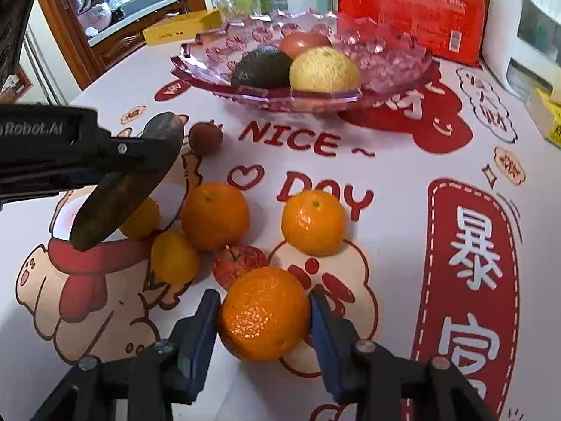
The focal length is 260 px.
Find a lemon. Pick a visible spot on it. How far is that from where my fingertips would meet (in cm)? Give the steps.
Where the fingertips would meet: pixel (265, 299), depth ~ 12.9 cm
Lemon: pixel (175, 256), depth ~ 15.2 cm
Ahead = object depth - fingertip depth = 15.2 - 12.9 = 2.3 cm
Right of the fingertips ~ -5.5 cm
Down from the fingertips ~ -1.9 cm
Distance = sqrt(ahead**2 + right**2 + down**2) = sqrt(2.3**2 + (-5.5)**2 + (-1.9)**2) = 6.3 cm
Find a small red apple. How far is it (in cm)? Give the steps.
Position in the image: (239, 263)
Edge pixels: (214, 276), (259, 249)
Apparent size = sqrt((259 - 214)**2 + (276 - 249)**2) = 52 px
Real size ~ 3.1 cm
Distance = focal length * real size / apparent size = 260 * 3.1 / 52 = 15.5 cm
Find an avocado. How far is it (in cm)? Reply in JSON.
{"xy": [260, 69], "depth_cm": 21.7}
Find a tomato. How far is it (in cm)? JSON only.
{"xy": [303, 42], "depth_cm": 24.0}
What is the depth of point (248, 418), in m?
0.121
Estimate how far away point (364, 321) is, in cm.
14.3
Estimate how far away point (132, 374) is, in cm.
6.2
